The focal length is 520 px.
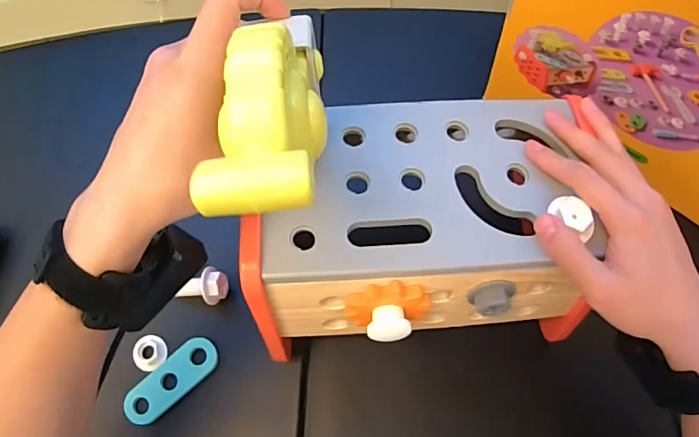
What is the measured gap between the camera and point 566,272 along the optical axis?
29.8 centimetres

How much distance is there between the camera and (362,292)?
32.2 centimetres

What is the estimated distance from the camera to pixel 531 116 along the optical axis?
35.2 cm

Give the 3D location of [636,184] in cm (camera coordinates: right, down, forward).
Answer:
(18.8, -2.3, 30.2)

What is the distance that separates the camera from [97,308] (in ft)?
0.800

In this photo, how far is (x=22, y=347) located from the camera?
0.768 ft

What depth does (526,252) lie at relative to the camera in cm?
30.8

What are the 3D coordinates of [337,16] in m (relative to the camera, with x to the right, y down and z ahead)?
(-0.010, -0.251, 0.617)

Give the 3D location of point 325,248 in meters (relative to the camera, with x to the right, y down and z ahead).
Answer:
(-0.014, 0.018, 0.317)

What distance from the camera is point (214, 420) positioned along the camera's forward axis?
0.424m

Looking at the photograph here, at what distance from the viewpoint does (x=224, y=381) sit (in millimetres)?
435

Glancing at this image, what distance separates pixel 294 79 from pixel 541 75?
344 mm

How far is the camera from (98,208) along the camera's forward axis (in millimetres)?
238

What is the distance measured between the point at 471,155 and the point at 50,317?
27.3cm
